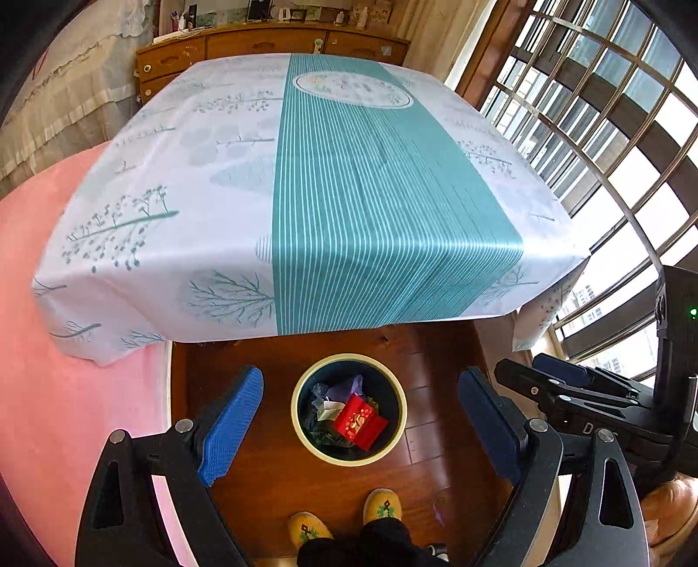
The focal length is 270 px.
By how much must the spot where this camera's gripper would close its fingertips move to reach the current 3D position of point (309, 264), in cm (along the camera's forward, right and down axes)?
(5.3, -3.5, -5.8)

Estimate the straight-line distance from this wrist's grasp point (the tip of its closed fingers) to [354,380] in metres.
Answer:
0.516

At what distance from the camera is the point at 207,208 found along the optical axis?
0.529 ft

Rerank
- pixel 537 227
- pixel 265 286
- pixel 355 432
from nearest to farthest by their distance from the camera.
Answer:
pixel 265 286, pixel 537 227, pixel 355 432

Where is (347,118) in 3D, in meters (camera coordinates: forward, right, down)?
(0.268, -0.015, -0.214)

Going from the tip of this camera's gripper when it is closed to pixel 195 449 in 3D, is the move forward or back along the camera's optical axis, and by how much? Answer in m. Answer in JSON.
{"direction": "back", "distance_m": 0.067}

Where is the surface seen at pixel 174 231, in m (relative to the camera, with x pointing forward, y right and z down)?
(0.147, -0.126, -0.046)

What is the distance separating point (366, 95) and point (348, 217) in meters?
0.296

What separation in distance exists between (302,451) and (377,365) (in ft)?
1.165

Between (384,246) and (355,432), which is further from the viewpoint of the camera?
(355,432)

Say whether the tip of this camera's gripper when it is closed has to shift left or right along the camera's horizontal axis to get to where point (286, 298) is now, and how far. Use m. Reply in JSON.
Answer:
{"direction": "left", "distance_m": 0.058}

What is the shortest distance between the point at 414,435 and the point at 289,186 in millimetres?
796

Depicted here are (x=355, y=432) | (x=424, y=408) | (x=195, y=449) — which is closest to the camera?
(x=195, y=449)

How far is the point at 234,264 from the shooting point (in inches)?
6.51

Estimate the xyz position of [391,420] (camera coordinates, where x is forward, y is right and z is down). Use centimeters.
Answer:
(57.0, 7.3, 27.9)

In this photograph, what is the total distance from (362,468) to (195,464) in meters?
0.764

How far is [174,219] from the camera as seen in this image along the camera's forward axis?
0.496 feet

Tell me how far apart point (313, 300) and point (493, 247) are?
16.3 centimetres

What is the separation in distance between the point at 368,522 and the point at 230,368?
599 millimetres

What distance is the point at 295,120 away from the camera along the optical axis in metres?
0.245

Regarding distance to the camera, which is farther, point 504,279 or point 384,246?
point 504,279

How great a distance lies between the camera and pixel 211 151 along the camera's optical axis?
194 millimetres

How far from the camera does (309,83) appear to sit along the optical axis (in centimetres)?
32.5

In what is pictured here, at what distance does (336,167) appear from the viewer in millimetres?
210

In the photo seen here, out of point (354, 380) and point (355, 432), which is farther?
point (354, 380)

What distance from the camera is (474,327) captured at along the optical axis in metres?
0.891

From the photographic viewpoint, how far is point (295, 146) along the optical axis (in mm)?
216
